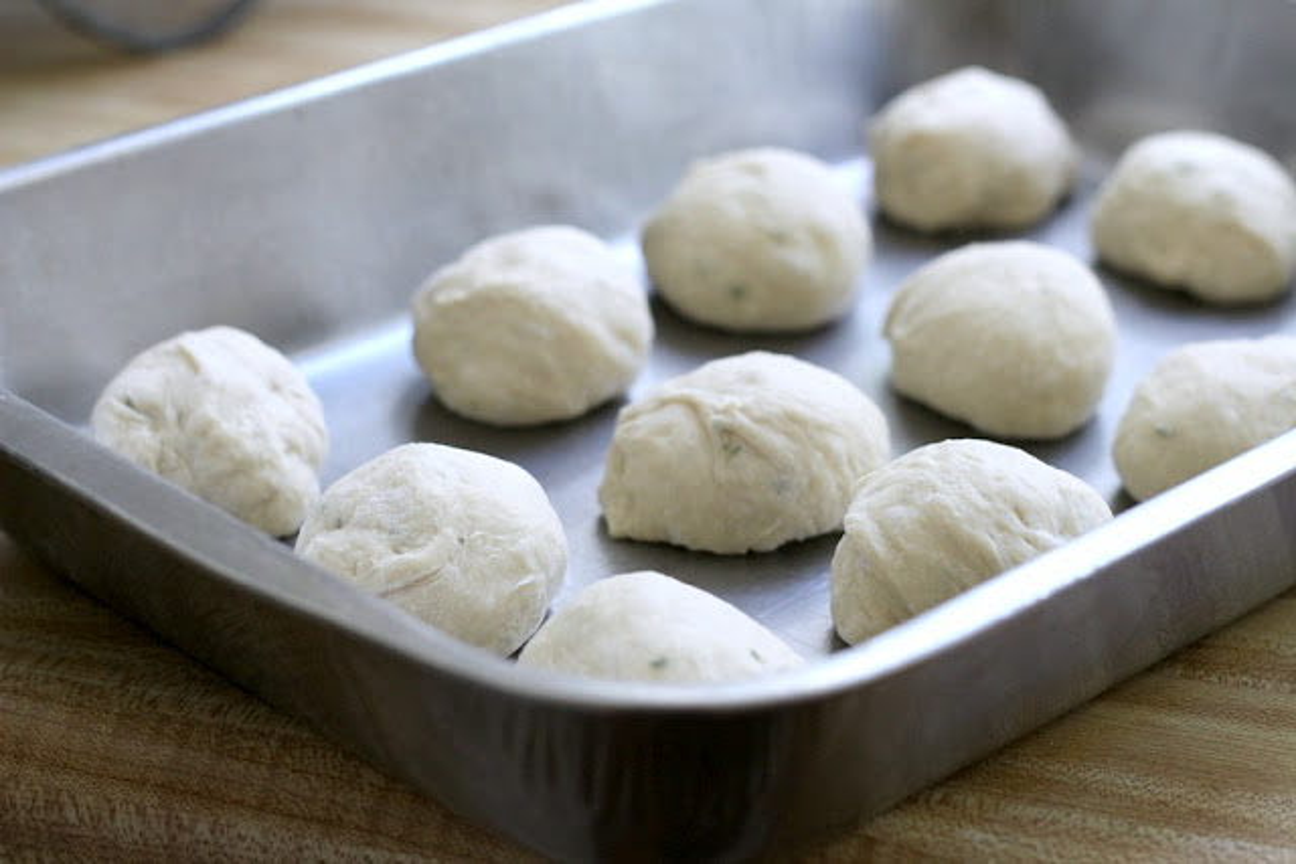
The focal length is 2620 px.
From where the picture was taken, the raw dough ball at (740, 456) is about 0.562 metres away.
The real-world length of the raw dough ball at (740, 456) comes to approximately 0.063 metres.
